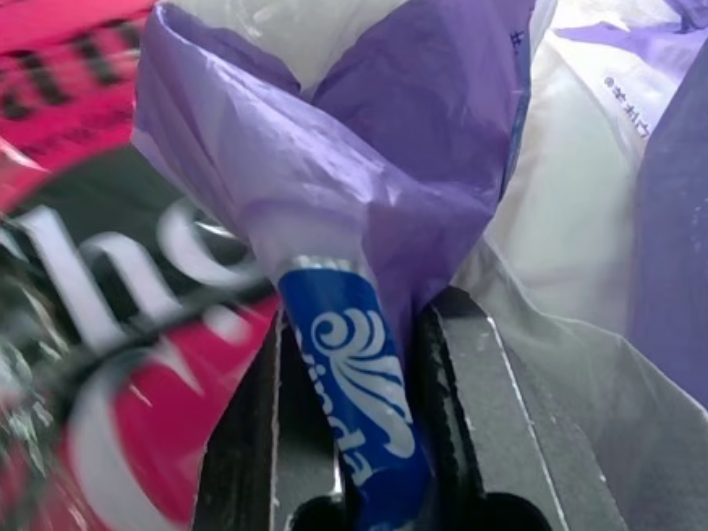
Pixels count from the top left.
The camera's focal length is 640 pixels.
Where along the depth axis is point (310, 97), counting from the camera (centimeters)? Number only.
9.2
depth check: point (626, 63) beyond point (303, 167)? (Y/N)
Y.
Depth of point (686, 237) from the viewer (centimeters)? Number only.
11.2
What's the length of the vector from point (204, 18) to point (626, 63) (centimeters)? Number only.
8.5
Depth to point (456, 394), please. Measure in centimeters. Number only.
6.8
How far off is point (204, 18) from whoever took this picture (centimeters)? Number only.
9.3
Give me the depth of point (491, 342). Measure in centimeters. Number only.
7.5
